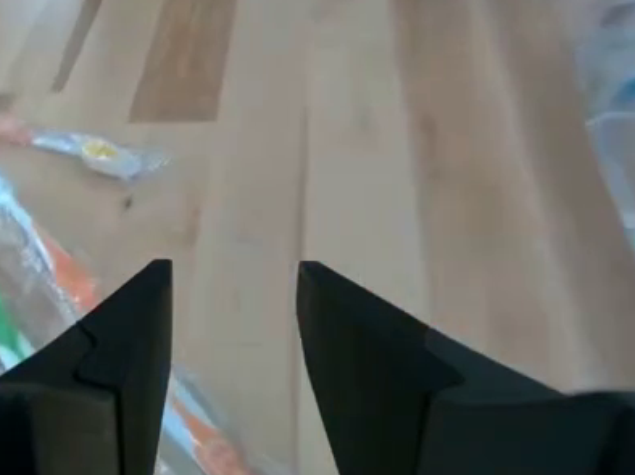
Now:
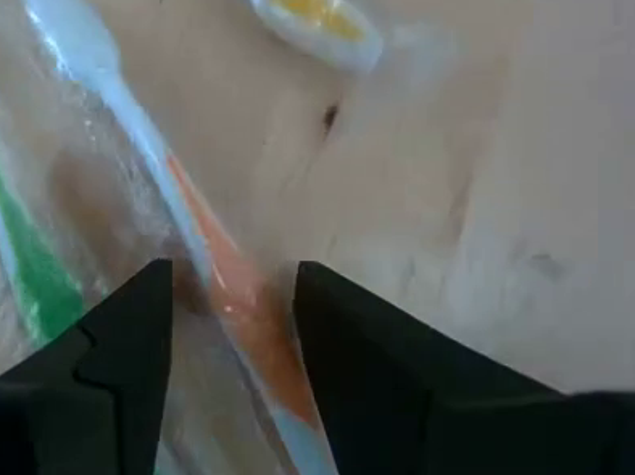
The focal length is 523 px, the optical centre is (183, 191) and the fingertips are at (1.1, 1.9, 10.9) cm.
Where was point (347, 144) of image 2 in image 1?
[137, 210]
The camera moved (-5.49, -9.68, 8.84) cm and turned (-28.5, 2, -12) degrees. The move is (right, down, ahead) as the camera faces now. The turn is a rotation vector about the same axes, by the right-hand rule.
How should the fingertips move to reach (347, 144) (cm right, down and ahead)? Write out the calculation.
In image 1: (137, 210)
Lens distortion: small
Without the rotation = (137, 210) rotated by (28.5, -2, 12) degrees = (138, -81)
Shift in y = -81 − 144 = -225 px
Pixels from centre = -81 − 191 = -272 px
Depth = (focal length × move down − pixels from centre × move ahead) / shift = (523 × (-9.68) − (-272) × 8.84) / (-225) = (-5062.64 − (-2404.48)) / (-225) = -2658.16 / (-225) = 11.8 cm
Right of the camera = (x − centre x) × depth / focal length = (347 − 183) × 11.8 / 523 = 3.7 cm
Down from the camera = (y − centre y) × depth / focal length = (144 − 191) × 11.8 / 523 = -1.1 cm
From the fingertips = (right, down, depth) − fingertips = (3.7, -1.1, 11.8) − (1.1, 1.9, 10.9) = (2.6, -3.0, 0.9) cm
Between the fingers? no
